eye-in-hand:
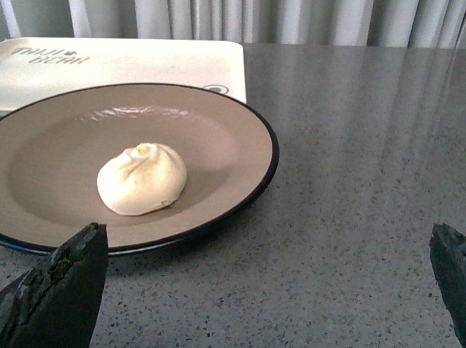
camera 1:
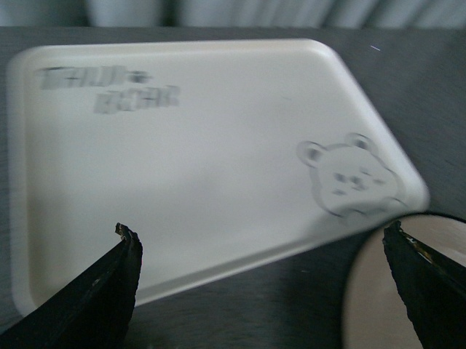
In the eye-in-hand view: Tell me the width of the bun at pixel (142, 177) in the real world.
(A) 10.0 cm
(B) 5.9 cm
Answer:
B
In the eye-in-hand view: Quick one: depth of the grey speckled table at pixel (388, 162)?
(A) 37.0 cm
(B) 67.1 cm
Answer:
A
